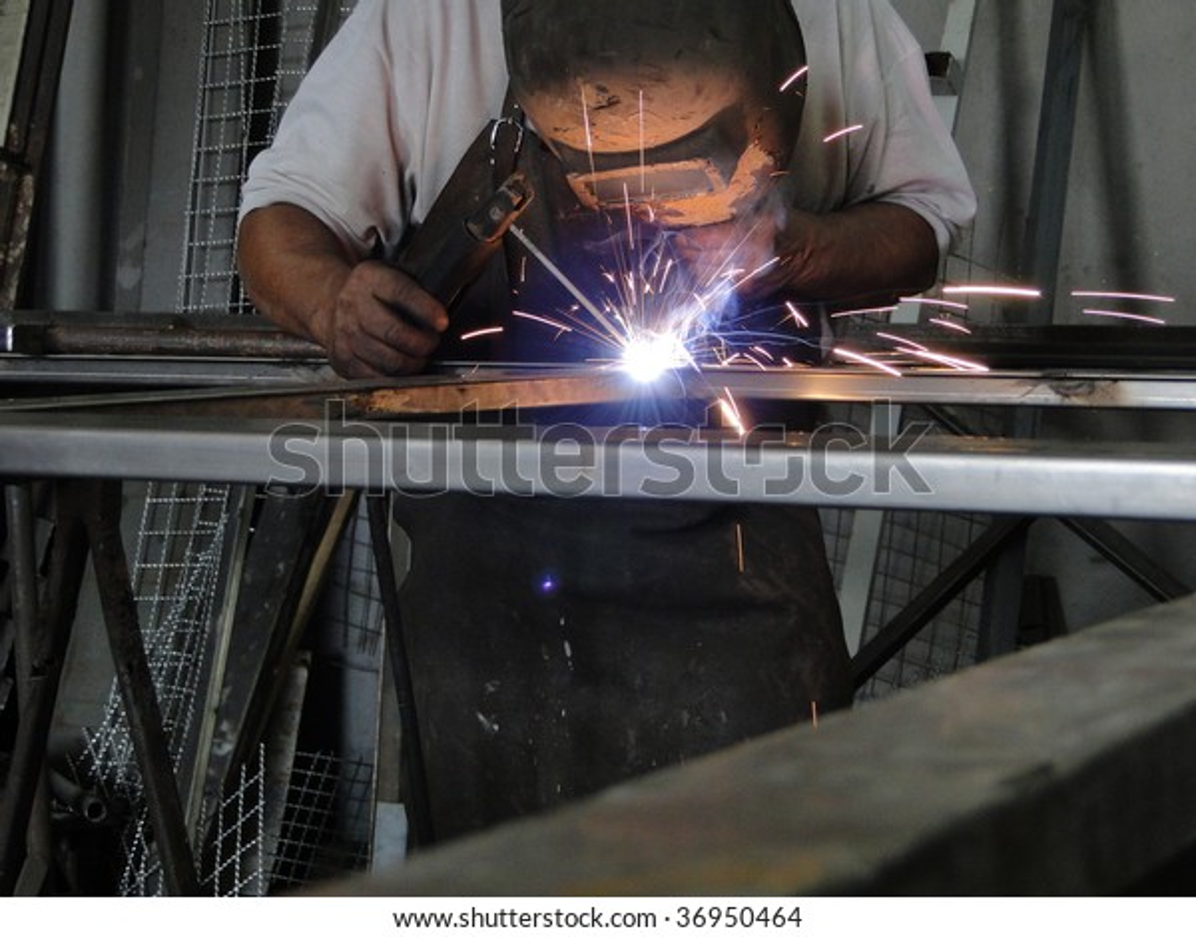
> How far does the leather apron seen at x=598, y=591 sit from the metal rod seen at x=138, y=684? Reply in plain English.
About 44 centimeters apart.
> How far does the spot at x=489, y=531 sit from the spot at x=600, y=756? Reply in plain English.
About 22 centimeters apart.
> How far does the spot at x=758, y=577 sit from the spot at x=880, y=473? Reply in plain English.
About 56 centimeters apart.
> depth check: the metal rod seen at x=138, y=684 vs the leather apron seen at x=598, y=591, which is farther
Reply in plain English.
The leather apron is further.
